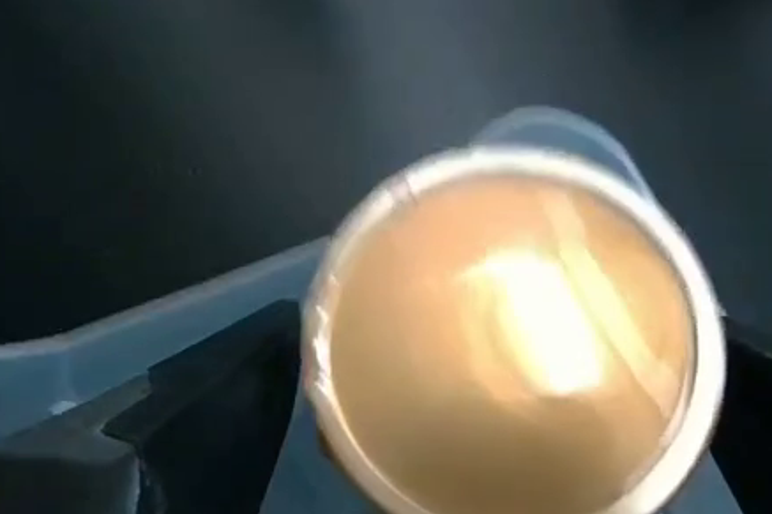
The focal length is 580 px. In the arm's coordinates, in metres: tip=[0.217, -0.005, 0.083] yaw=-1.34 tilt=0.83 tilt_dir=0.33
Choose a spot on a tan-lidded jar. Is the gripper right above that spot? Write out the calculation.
Tan-lidded jar: at (502, 371)
Spot straight below the gripper: (489, 328)
Error right in the picture: about 0.002 m
Error up in the picture: about -0.015 m
Picture right, in the arm's axes = (cos(yaw), sin(yaw)) = (cos(-1.34), sin(-1.34)) = (0.229, -0.973)
Picture up, in the arm's axes = (-sin(yaw), cos(yaw)) = (0.973, 0.229)
Move = error right * picture right + error up * picture up = 0.002 * (0.229, -0.973) + (-0.015) * (0.973, 0.229) = (-0.014, -0.005) m
Target = tip + move = (0.217, -0.005) + (-0.014, -0.005) = (0.203, -0.010) m
Distance to move = sqrt((-0.014)^2 + (-0.005)^2) = 0.015 m
Lined up (within 0.02 m)? 0.015 < 0.02, so yes
